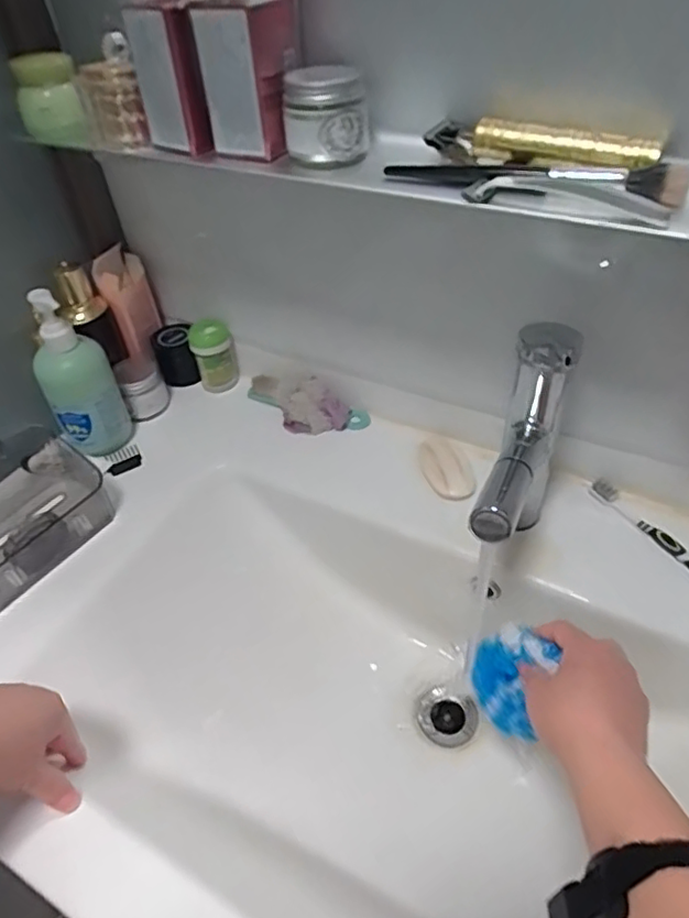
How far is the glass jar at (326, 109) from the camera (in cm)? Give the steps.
Edge pixels: (326, 64), (326, 167)
Real size: about 7.5 cm
Apparent size = 167 - 64 = 103 px
Focal length: about 620 px
Depth = focal length * real size / apparent size = 620 * 7.5 / 103 = 45.1 cm
